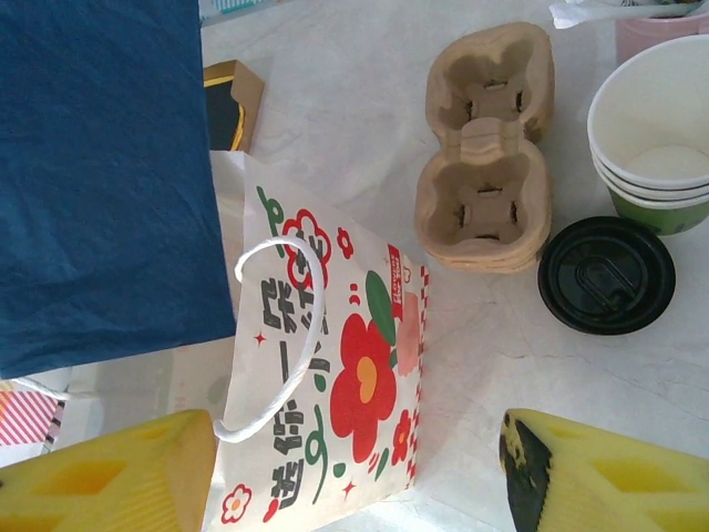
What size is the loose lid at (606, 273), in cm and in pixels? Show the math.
Physical span ≈ 9.0 cm
Edge pixels: (606, 216), (606, 335)
Apparent span = 335 - 216 = 119 px
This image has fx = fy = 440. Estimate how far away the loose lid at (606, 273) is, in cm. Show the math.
Distance from the camera = focal length × physical span / apparent span = 440 × 9.0 / 119 = 33.3 cm
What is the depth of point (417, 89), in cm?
51.3
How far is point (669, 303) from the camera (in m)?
0.31
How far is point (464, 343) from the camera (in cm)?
41.0
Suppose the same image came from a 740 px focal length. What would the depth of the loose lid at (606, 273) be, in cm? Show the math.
Distance from the camera = focal length × physical span / apparent span = 740 × 9.0 / 119 = 56.0 cm
